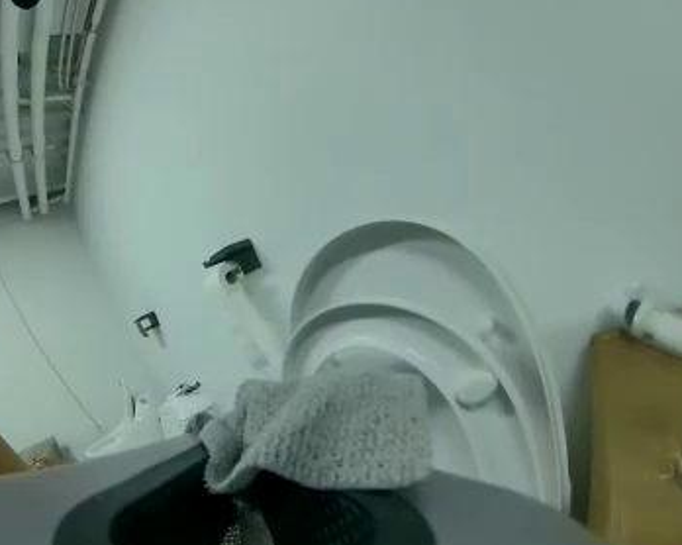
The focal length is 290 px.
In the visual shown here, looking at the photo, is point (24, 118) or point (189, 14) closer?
point (189, 14)

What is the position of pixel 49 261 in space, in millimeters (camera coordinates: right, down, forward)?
(-2621, -131, 1882)

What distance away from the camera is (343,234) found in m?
0.41

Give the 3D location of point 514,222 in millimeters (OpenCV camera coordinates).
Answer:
(299, -84, 500)

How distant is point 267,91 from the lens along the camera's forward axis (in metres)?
0.67

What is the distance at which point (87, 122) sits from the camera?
4.423 feet

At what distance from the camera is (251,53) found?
25.51 inches

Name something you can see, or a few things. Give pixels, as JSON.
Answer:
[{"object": "grey knitted cloth", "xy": [324, 428]}]

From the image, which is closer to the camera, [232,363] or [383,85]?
[383,85]

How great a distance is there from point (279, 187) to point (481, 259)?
568 mm

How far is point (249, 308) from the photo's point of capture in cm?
92.5

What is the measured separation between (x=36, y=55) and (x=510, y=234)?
6.745 feet

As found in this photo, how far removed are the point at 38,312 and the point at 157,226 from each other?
1921mm

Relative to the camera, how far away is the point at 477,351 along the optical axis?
0.881 ft

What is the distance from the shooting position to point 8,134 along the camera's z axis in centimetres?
101.0

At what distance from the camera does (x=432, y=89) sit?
0.49 m

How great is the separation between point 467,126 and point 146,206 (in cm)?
134.5

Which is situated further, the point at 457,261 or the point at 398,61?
the point at 398,61
